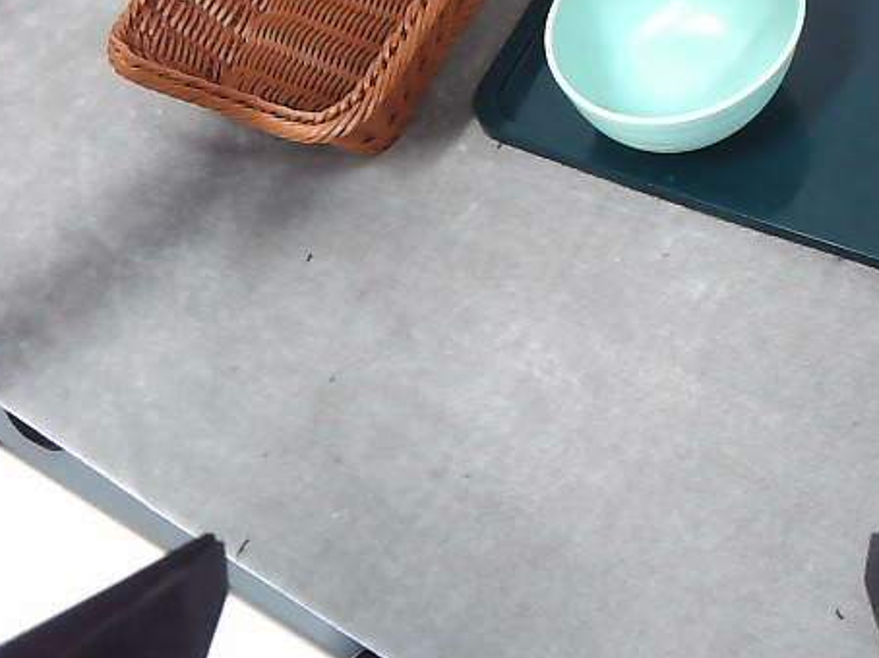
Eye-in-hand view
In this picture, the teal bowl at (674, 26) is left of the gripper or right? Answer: right
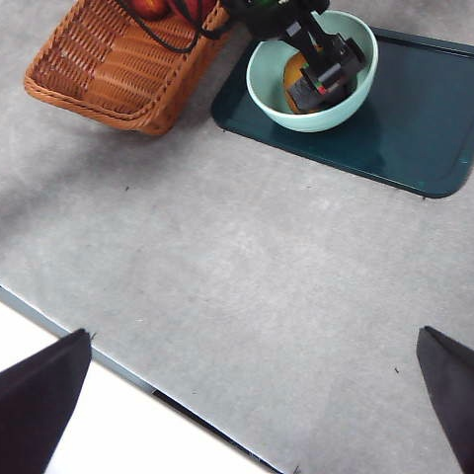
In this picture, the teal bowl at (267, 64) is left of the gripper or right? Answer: right
